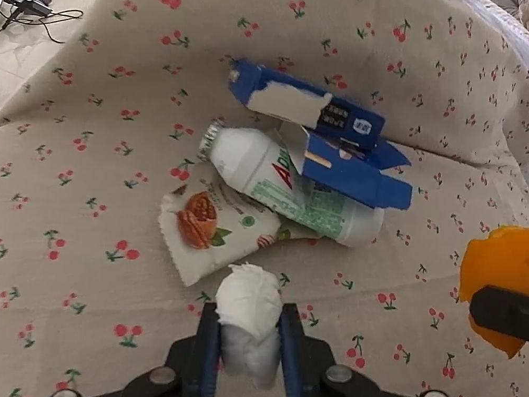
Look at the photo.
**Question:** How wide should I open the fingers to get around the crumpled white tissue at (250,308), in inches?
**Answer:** about 0.8 in

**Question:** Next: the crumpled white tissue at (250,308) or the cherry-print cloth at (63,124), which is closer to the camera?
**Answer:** the crumpled white tissue

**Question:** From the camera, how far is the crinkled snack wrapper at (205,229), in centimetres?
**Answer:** about 17.3 cm

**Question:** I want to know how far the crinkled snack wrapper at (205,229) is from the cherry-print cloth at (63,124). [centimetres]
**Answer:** about 13.8 cm

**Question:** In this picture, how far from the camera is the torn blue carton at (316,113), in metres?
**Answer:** about 0.171 m

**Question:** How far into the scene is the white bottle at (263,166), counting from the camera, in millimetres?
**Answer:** about 169 mm

